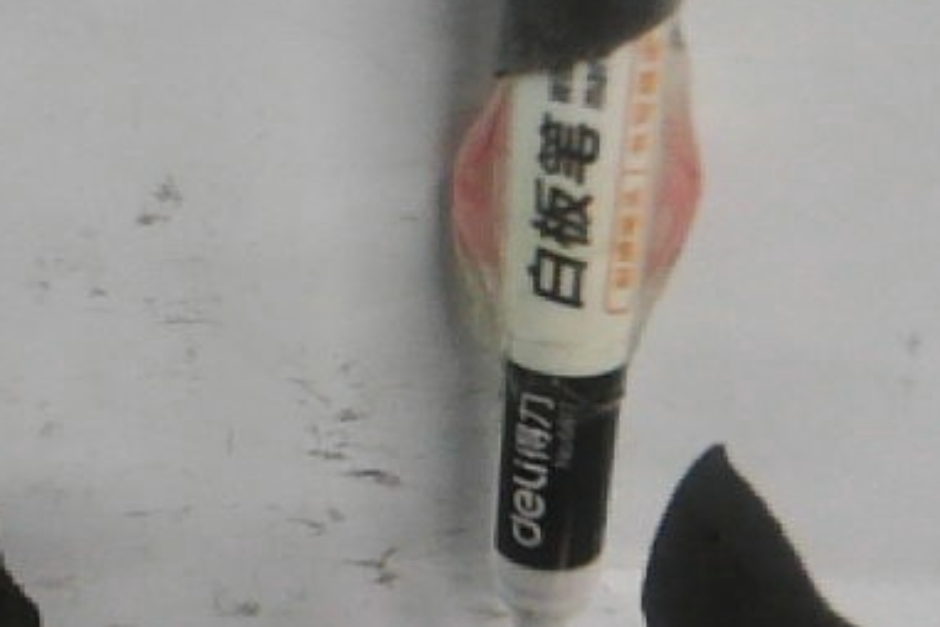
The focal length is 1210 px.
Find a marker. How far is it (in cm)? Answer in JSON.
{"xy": [578, 156], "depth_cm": 12.5}
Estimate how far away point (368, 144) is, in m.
0.15
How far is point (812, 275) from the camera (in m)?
0.16
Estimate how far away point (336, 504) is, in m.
0.18
